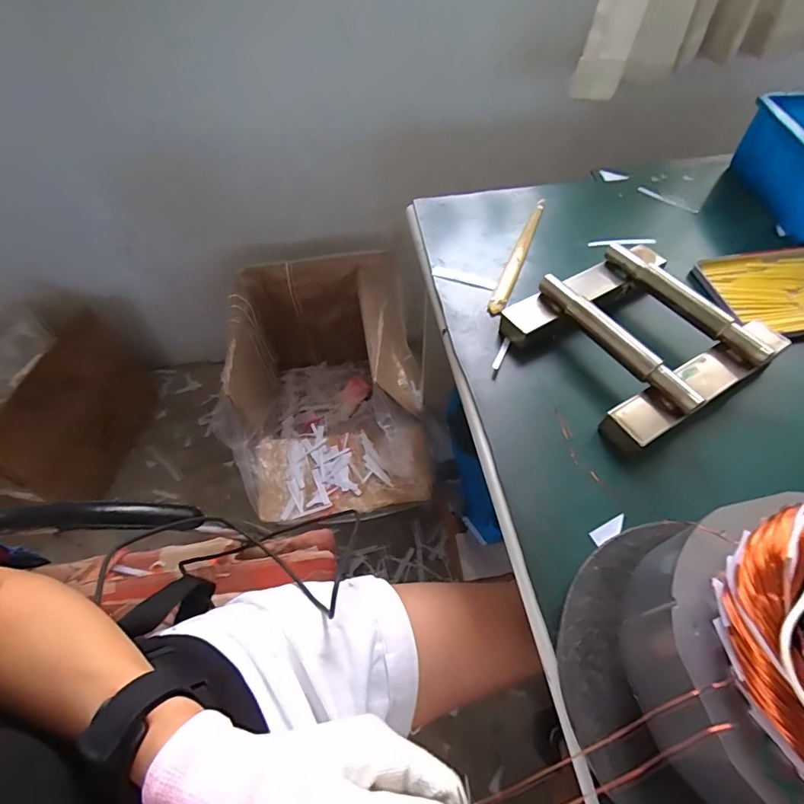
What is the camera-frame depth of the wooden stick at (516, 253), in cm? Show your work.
Opposite edges: (543, 200), (492, 315)
Actual span parallel to the image plane ≈ 14.8 cm
Span in the image = √((543 − 492)² + (315 − 200)²) = 126 px
Focal length ≈ 450 px
Distance = focal length × actual span / span in the image = 450 × 14.8 / 126 = 52.9 cm
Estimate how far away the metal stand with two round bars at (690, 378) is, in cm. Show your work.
Opposite edges: (544, 276), (687, 418)
Actual span parallel to the image plane ≈ 19.3 cm
Span in the image = √((687 − 544)² + (418 − 276)²) = 202 px
Distance = focal length × actual span / span in the image = 450 × 19.3 / 202 = 43.0 cm
